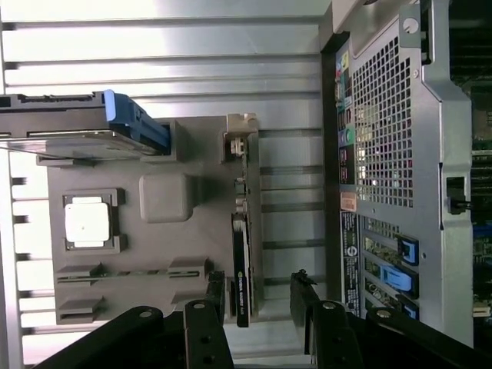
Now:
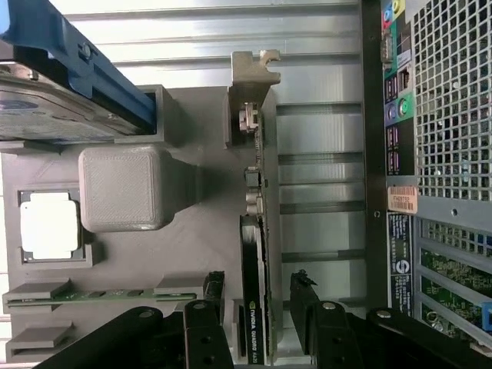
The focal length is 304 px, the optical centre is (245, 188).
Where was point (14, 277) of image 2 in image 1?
[59, 261]
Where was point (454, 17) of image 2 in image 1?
[371, 83]
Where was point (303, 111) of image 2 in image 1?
[279, 134]
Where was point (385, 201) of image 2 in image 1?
[339, 203]
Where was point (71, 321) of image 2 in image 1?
[102, 295]
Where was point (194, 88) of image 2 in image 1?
[196, 117]
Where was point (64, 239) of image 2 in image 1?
[99, 232]
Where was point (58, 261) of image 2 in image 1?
[93, 249]
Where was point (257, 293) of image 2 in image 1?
[243, 266]
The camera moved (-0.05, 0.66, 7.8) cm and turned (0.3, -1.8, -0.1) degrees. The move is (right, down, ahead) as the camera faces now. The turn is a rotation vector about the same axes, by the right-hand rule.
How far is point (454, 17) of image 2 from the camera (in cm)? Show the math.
In image 1: (371, 83)
Lens distortion: small
With the camera's turn undone = (371, 83) rotated by (-0.3, 1.8, 0.1) degrees = (382, 84)
Shift in x = 382 - 454 = -72 px
Pixels from centre = 382 - 245 = 137 px
Depth = (focal length * move right - pixels from centre * move ahead) / shift = (304 * (-0.05) - 137 * 7.8) / (-72) = (-15.2 - 1068.6) / (-72) = -1083.8 / (-72) = 15.1 cm
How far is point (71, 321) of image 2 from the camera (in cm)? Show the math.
In image 1: (102, 295)
Lens distortion: small
With the camera's turn undone = (102, 295) rotated by (-0.3, 1.8, 0.1) degrees = (113, 295)
Shift in x = 113 - 71 = 42 px
Pixels from centre = 113 - 245 = -132 px
Depth = (focal length * move right - pixels from centre * move ahead) / shift = (304 * (-0.05) - (-132) * 7.8) / 42 = (-15.2 - (-1029.6)) / 42 = 1014.4 / 42 = 24.2 cm
